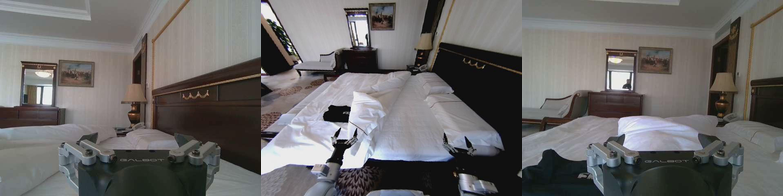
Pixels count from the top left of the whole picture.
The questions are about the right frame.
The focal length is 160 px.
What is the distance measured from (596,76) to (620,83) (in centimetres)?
59.0

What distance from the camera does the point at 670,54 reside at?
3.75 metres

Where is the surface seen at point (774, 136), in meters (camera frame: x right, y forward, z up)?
(0.945, 1.246, -0.289)

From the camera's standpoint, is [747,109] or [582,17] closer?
[747,109]

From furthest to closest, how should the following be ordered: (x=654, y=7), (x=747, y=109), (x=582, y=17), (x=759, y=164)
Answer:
(x=582, y=17) → (x=654, y=7) → (x=747, y=109) → (x=759, y=164)

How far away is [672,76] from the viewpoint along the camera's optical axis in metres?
3.78

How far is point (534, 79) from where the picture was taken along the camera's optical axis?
12.284 feet

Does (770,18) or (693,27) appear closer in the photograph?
(770,18)

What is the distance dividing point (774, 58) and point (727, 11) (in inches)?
62.60

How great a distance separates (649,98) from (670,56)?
43.41 inches

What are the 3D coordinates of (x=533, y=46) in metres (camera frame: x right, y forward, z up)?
(-2.776, 3.706, 1.235)

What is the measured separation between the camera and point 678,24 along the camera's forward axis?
3597 mm

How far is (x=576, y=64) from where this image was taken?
12.271 feet

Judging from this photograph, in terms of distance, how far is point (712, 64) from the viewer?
3.62 meters

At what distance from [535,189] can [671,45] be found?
144.50 inches

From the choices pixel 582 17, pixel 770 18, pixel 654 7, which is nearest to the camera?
pixel 770 18

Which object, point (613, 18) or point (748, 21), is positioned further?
point (613, 18)

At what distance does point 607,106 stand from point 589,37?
170.1 centimetres

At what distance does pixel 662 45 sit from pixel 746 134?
281.9 centimetres

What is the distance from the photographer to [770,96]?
1768 millimetres

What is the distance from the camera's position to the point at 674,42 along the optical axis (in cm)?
373.9

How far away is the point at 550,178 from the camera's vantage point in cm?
56.4

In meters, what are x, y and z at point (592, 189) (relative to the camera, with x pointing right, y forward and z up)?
(-0.208, 0.543, -0.304)
